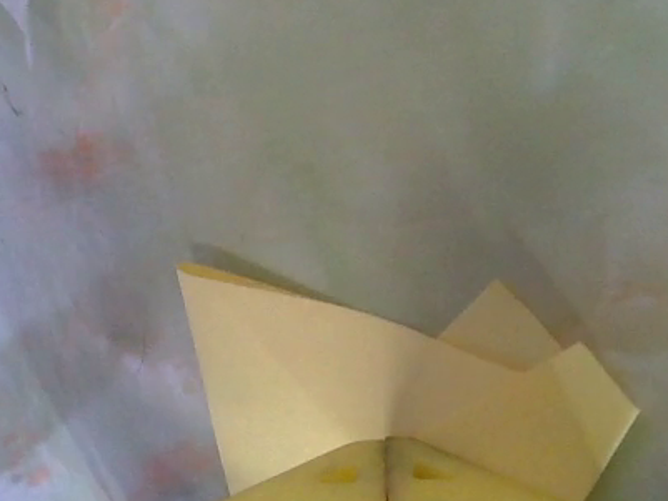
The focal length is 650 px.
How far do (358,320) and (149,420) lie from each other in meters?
0.110

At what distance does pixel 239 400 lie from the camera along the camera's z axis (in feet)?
0.415

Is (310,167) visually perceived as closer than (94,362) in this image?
Yes

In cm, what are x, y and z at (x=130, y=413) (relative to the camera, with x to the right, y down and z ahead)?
(-5.8, 4.7, 19.1)

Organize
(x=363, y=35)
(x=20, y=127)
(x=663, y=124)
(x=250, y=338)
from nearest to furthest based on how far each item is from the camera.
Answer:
(x=663, y=124) → (x=363, y=35) → (x=250, y=338) → (x=20, y=127)

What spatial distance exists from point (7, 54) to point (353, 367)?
0.142 m

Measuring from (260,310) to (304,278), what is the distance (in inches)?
0.51

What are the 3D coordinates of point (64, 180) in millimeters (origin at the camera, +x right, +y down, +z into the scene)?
(-70, -18, 173)

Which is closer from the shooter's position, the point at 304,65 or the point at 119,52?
the point at 304,65

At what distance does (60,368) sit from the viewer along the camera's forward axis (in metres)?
0.240

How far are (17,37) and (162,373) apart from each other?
0.093 meters

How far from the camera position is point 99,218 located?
16.2 centimetres

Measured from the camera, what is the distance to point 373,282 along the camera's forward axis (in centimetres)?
8.7

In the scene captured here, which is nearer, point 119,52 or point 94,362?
point 119,52

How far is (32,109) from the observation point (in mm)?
176

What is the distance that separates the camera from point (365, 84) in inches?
3.01

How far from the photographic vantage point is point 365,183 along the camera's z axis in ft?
0.270

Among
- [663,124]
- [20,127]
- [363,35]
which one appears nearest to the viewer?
[663,124]

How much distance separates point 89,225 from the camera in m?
0.169

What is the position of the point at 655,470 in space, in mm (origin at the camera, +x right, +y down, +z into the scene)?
(32, 22, 63)

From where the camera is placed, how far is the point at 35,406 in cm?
29.8

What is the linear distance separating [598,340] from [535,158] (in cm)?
1.9
